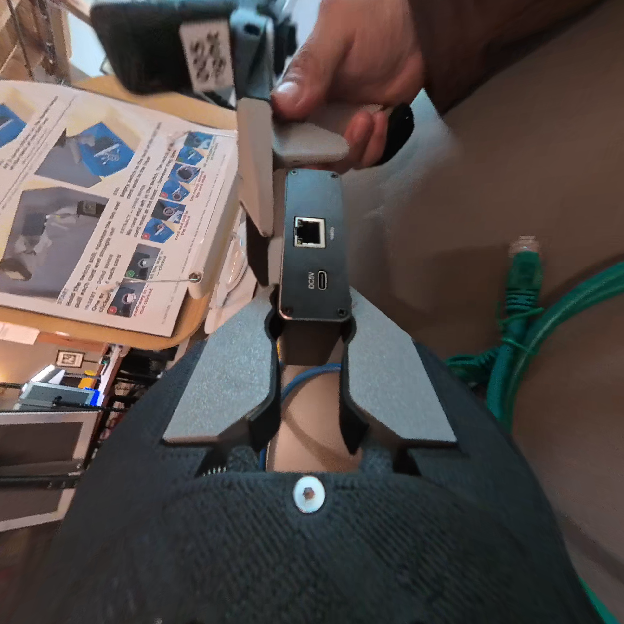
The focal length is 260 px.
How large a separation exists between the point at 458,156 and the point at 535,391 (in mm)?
161

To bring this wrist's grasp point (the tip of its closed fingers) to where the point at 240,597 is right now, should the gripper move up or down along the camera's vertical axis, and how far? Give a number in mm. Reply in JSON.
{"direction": "down", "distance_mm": 57}

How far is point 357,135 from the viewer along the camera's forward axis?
0.560ft

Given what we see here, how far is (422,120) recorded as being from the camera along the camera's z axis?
0.740 ft

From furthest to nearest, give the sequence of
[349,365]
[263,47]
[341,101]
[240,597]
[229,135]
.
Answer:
[229,135], [341,101], [263,47], [349,365], [240,597]

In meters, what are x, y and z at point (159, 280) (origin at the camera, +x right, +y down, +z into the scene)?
(-0.160, -0.032, 0.274)

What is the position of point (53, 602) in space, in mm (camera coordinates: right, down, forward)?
(-40, 45, 41)

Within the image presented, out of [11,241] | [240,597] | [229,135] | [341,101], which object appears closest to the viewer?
[240,597]

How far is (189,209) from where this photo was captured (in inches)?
12.00

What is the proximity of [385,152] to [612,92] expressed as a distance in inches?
4.47

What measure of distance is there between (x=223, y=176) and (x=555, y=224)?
0.324 m

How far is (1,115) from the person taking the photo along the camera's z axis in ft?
1.015

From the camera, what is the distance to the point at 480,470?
0.057 metres

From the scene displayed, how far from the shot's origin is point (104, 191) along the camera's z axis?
0.294 m

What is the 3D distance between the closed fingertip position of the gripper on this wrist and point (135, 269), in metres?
0.225

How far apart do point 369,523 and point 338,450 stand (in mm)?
147

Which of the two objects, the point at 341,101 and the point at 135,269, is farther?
the point at 135,269

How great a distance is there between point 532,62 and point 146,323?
36.0 cm

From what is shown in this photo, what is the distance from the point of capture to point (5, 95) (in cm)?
32.0

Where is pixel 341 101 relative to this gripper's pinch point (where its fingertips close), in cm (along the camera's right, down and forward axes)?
(2.1, -12.8, 2.6)

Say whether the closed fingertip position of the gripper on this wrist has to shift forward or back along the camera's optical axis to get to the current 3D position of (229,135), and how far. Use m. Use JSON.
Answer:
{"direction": "forward", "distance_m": 0.189}

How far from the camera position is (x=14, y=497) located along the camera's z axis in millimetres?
523

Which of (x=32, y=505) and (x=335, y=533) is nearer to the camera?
(x=335, y=533)

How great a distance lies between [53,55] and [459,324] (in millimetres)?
7903

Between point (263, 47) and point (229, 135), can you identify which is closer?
point (263, 47)

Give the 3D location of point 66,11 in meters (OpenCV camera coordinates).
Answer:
(-3.835, -4.694, 4.095)

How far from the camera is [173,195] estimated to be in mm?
308
